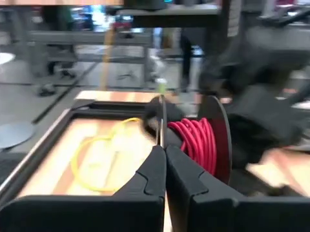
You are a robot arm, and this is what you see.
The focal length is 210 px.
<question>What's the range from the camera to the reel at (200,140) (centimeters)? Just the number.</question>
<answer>12.9</answer>
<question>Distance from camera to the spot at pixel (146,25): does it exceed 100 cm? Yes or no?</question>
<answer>No</answer>
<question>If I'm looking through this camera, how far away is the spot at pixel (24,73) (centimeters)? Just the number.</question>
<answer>298.5</answer>
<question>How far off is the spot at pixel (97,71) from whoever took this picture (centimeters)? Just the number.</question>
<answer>310.3</answer>
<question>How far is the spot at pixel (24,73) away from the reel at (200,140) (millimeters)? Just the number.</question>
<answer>3521</answer>
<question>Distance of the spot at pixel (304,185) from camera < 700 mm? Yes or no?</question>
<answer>Yes</answer>
